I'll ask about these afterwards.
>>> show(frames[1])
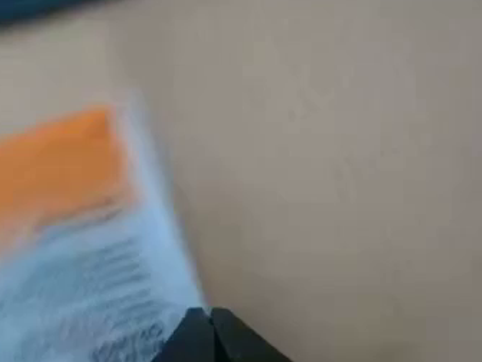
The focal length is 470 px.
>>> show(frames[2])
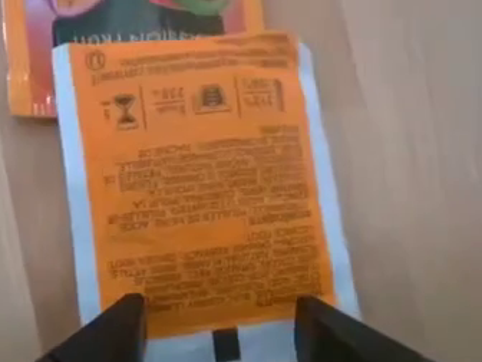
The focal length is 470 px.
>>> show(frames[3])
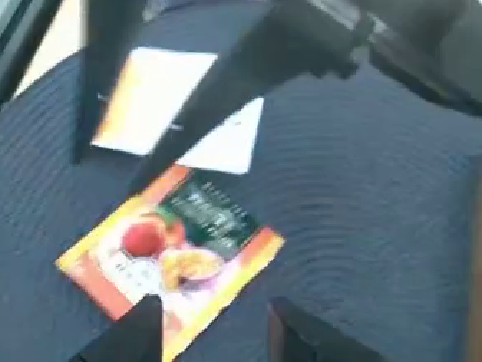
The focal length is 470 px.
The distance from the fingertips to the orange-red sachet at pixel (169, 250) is 9.8 cm.
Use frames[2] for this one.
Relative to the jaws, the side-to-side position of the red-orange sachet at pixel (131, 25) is 2.1 cm to the left.
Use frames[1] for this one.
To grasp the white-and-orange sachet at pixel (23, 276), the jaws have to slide left.
